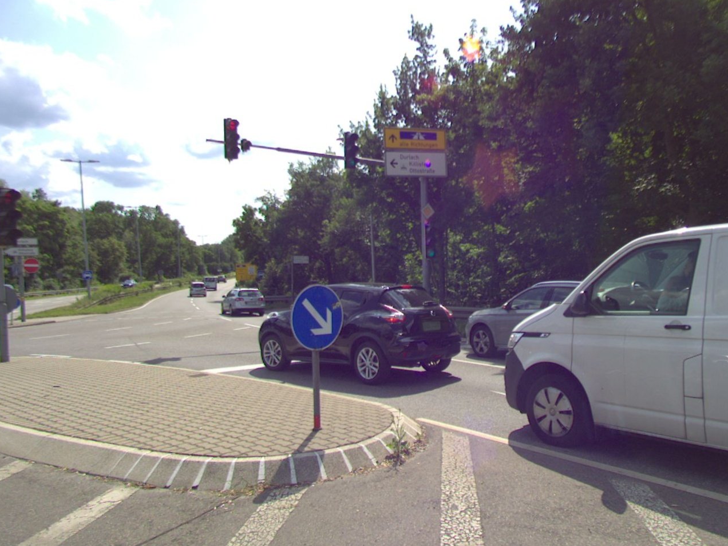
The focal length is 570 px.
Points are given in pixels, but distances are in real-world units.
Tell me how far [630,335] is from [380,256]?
86.8 feet

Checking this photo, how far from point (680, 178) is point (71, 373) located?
1436 cm

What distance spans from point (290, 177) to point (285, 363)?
113 ft

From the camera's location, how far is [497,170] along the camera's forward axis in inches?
818

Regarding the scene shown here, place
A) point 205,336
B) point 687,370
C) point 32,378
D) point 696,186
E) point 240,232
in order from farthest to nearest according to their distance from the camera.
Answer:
point 240,232 > point 205,336 > point 696,186 > point 32,378 > point 687,370

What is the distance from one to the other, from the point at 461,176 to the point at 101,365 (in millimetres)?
14512

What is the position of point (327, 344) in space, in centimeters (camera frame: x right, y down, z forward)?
(-33, 65, 539)

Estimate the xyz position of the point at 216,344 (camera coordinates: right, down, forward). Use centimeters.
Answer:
(-408, 196, 1644)

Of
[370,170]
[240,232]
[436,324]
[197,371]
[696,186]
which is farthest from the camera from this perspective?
[240,232]

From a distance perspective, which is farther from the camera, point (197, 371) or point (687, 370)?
point (197, 371)

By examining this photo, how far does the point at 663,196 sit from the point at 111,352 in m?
14.8

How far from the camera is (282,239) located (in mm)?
40661

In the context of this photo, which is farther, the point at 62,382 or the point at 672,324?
the point at 62,382

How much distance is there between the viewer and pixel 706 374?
153 inches

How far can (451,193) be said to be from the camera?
24.0m

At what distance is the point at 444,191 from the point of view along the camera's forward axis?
955 inches

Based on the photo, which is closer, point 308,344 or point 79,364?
point 308,344

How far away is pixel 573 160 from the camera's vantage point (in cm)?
2030

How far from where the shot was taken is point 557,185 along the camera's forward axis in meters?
17.0

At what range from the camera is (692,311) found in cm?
409

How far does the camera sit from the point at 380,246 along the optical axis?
3162 cm

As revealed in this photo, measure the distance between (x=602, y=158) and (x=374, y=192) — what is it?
31.8 ft

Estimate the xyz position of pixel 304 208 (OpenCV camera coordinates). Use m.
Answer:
(-4.15, -4.46, 41.00)
